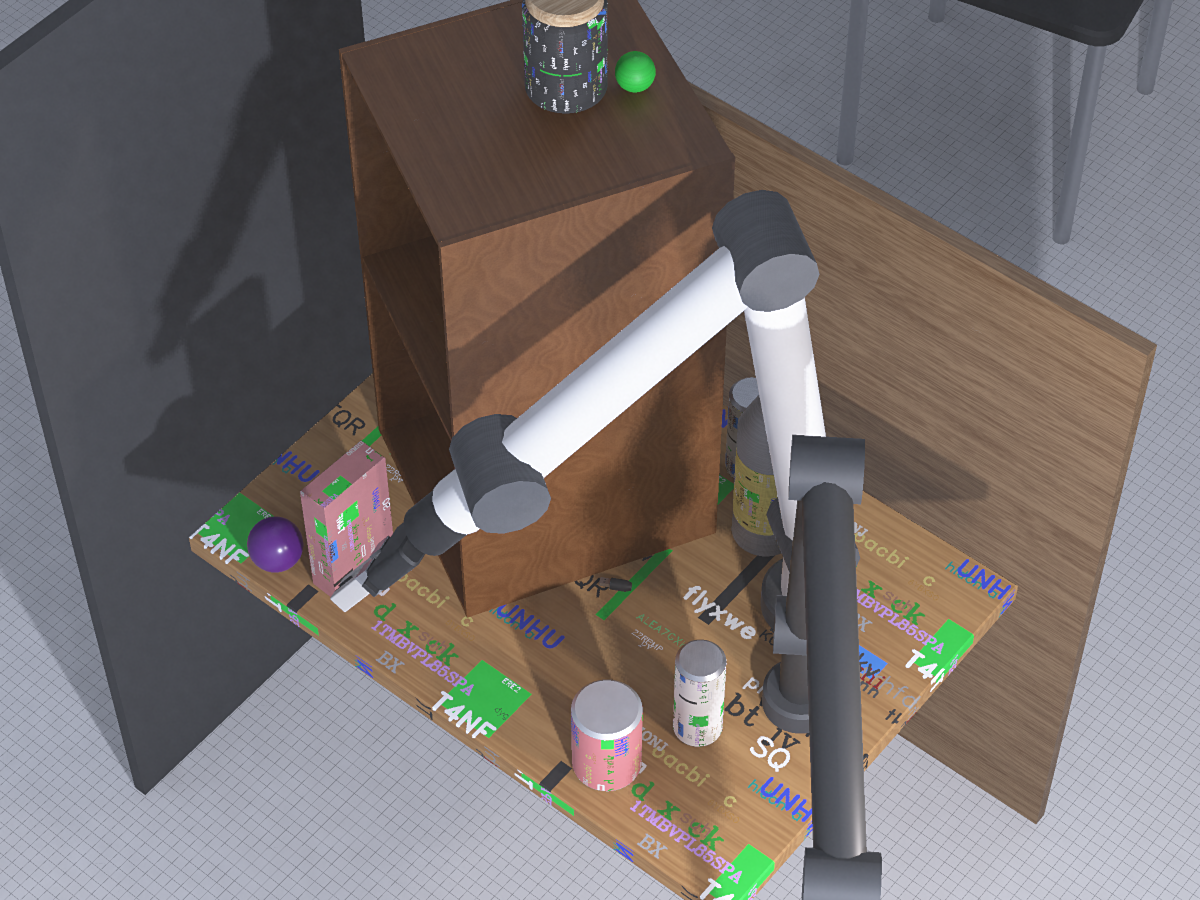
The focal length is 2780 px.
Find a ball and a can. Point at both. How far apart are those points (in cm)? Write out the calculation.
Ball: at (635, 71), depth ≈ 269.1 cm
Can: at (606, 735), depth ≈ 285.1 cm
Difference across the image ≈ 66.1 cm
Depth difference = 285.1 - 269.1 = 16.0 cm
Total distance = sqrt(difference across the image^2 + depth difference^2) = sqrt(66.1^2 + 16.0^2) = 68.0 cm
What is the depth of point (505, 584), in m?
3.055
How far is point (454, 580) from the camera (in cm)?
309.8
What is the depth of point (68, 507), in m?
3.306
